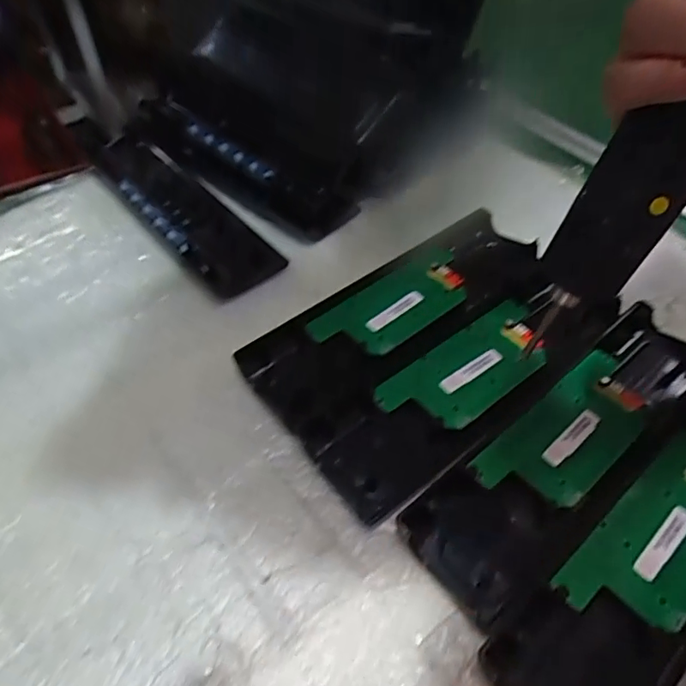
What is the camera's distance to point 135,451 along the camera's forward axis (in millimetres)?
312

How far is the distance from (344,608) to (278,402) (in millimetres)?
125

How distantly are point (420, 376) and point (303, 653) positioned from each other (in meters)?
0.17

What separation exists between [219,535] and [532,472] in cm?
17.9

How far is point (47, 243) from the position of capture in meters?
0.42

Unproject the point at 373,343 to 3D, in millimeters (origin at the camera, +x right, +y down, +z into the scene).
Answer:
(21, 0, 359)

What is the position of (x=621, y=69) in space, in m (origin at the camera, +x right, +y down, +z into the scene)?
(0.093, -0.091, 0.174)

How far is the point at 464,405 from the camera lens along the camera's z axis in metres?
0.33

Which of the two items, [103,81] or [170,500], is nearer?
[170,500]

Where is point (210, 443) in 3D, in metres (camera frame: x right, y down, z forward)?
(-0.080, 0.061, 0.318)

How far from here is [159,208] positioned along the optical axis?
17.77 inches

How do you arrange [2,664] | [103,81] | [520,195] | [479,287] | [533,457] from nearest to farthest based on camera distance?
[2,664] < [533,457] < [479,287] < [520,195] < [103,81]

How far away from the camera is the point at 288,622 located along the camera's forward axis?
0.26 meters

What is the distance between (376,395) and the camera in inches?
13.01

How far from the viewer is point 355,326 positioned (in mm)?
366

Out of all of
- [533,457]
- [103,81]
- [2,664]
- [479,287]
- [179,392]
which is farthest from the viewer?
[103,81]

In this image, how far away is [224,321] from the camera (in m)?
0.38

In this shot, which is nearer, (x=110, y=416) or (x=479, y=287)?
(x=110, y=416)

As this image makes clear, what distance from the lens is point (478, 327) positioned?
0.37 m

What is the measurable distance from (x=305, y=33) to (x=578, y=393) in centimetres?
36.8

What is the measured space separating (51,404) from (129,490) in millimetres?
85

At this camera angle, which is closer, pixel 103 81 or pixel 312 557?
pixel 312 557

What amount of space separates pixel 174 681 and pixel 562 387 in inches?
10.70
